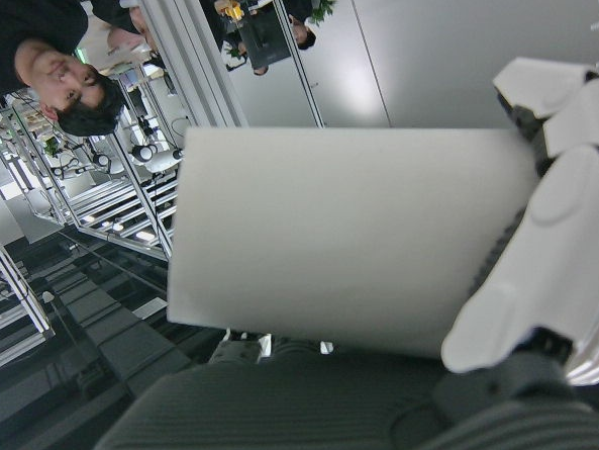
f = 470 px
Looking at this photo, is pixel (530, 371) or pixel (259, 287) farther from where the picture was taken? Answer in a sentence.
Answer: Of the two, pixel (530, 371) and pixel (259, 287), the farther is pixel (259, 287).
Which is closer: pixel (512, 294), pixel (318, 135)? Answer in a sentence.
Answer: Comparing how far pixel (512, 294) and pixel (318, 135) are from the camera, the nearer is pixel (512, 294).
Estimate depth: pixel (515, 137). Answer in cm. Answer in a sentence.
Answer: The depth of pixel (515, 137) is 11.5 centimeters.
how far is pixel (530, 371) from pixel (512, 294) in real life
Answer in cm. Answer in a sentence.
Answer: The vector from pixel (512, 294) to pixel (530, 371) has a length of 1.4 centimeters.
Checking: how far is pixel (354, 329) from my camera right now? Answer in cm. Answer in a sentence.
Answer: From where the picture was taken, pixel (354, 329) is about 12.2 centimeters away.
Find the depth of pixel (534, 110). Answer in cm. Answer in a sentence.
Answer: The distance between the camera and pixel (534, 110) comes out to 10.9 centimeters.
